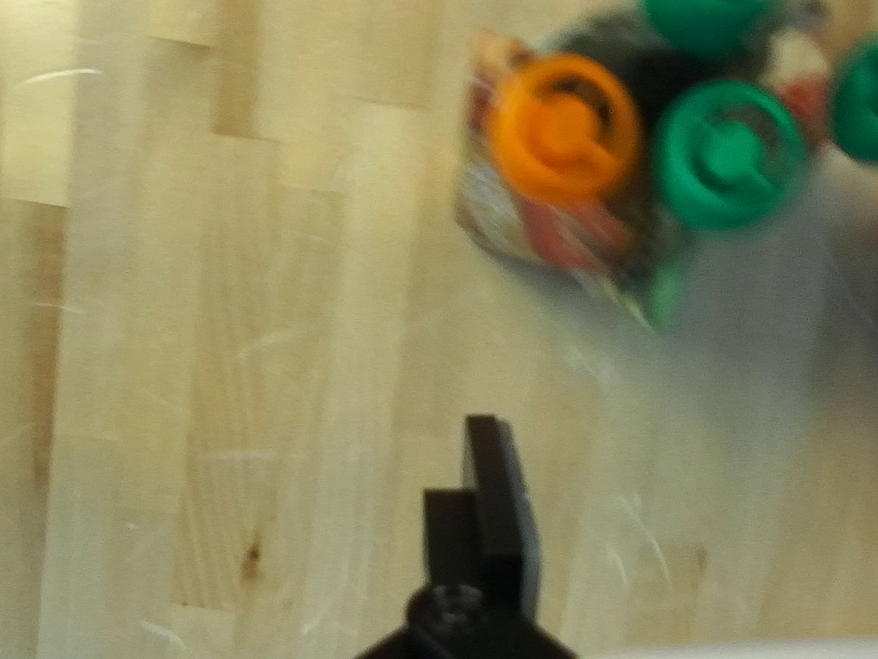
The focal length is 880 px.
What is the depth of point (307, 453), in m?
0.37
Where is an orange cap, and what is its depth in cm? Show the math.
Position in the image: (565, 124)
Edge pixels: (489, 141), (638, 116)
Span in the image = sqrt((638 - 489)^2 + (141 - 116)^2) = 151 px
Real span: about 3.4 cm
Depth = focal length * real span / span in the image = 880 * 3.4 / 151 = 19.8 cm
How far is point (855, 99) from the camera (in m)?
0.21
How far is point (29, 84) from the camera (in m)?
0.35
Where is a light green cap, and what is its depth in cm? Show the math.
Position in the image: (727, 142)
Edge pixels: (689, 91), (762, 218)
Span in the image = sqrt((762 - 689)^2 + (218 - 91)^2) = 146 px
Real span: about 3.3 cm
Depth = focal length * real span / span in the image = 880 * 3.3 / 146 = 19.9 cm
